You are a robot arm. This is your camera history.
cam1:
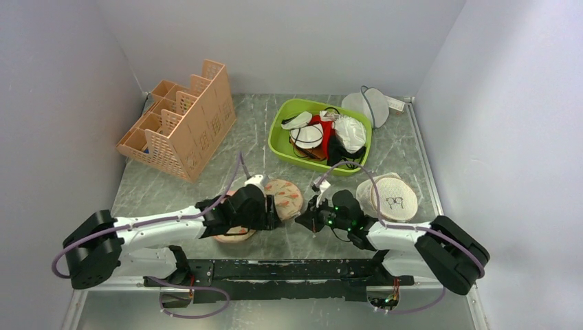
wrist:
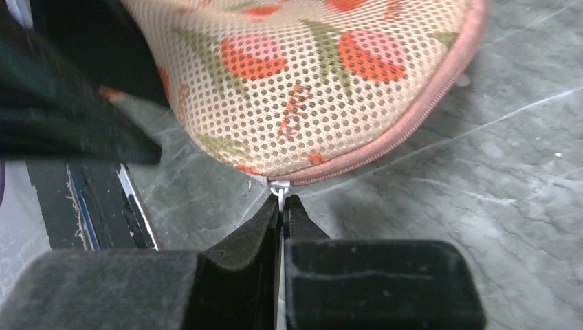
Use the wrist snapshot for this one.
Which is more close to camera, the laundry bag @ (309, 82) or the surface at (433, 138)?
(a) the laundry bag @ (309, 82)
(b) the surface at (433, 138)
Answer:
a
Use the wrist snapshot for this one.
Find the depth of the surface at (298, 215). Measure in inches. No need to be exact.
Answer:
4 in
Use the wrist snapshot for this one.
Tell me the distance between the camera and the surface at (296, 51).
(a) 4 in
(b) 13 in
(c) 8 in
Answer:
a
